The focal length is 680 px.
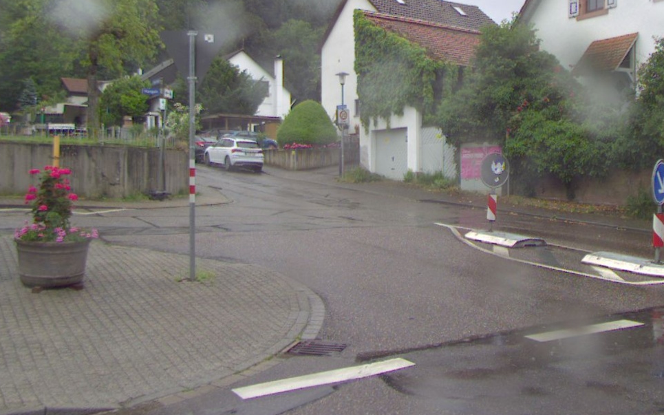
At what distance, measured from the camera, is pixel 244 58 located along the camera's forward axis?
58873mm

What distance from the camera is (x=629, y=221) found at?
10377mm

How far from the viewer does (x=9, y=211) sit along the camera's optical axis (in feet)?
42.4

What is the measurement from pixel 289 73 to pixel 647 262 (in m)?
63.6

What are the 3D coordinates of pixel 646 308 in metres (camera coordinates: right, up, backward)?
(4.78, -1.47, -10.20)

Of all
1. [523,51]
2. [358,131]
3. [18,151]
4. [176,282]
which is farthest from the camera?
[358,131]

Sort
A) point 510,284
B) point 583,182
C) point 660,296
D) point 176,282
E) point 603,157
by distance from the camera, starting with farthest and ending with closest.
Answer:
point 583,182 > point 603,157 > point 510,284 > point 660,296 > point 176,282

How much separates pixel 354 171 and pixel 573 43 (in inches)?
402

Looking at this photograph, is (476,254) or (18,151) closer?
(476,254)

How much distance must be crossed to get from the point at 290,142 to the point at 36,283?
26.3 m

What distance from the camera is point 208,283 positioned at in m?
8.00

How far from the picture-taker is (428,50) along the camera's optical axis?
2641 cm

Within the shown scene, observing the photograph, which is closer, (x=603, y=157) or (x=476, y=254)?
(x=476, y=254)

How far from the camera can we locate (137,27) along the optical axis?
24980mm

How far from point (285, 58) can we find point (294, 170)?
43.3 meters

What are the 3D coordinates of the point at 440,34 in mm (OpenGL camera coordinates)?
(4934, 7521, -30178)

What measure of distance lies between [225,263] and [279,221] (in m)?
5.42

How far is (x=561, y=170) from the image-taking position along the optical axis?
65.3 feet

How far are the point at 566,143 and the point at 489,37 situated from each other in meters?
4.54

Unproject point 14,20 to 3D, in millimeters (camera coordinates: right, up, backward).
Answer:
(-10768, 6103, -23161)

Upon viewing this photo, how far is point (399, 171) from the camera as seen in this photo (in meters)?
28.2

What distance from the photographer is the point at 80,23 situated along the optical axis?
22.5 m

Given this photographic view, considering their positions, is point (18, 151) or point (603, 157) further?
point (603, 157)
